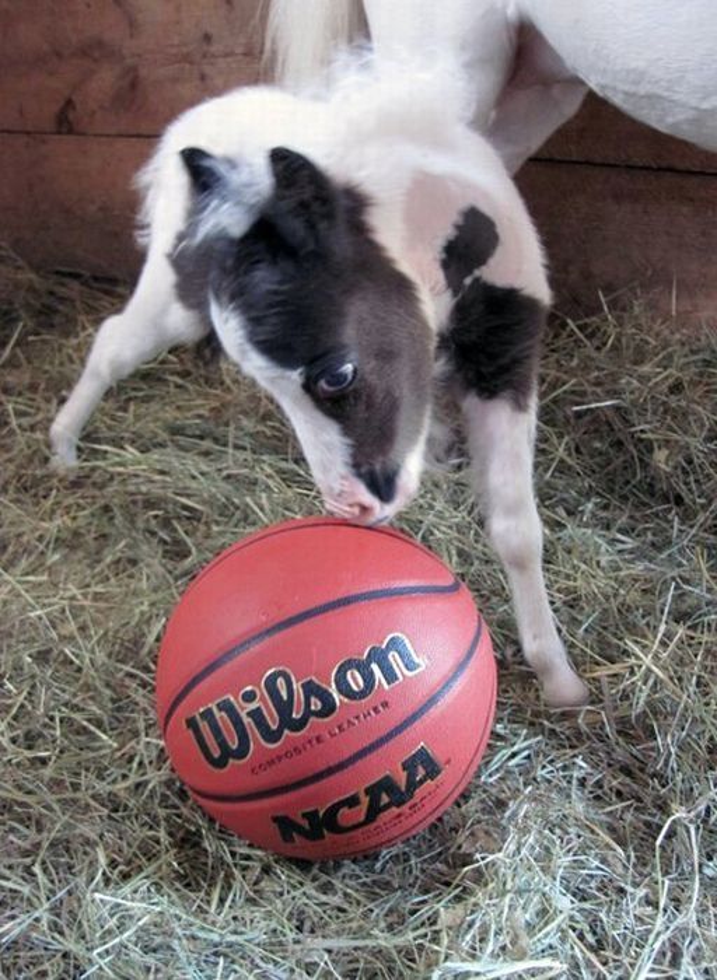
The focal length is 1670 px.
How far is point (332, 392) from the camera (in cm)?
116.9
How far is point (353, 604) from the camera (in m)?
1.14
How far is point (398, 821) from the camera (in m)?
1.16
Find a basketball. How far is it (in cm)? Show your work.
Location: (325, 689)
Edge pixels: (199, 804), (451, 571)
Apparent size = √((451 - 199)² + (804 - 571)²) = 343 px
Physical size ≈ 23.5 cm
Distance from the camera = focal length · physical size / apparent size = 1670 · 23.5 / 343 = 114.4 cm
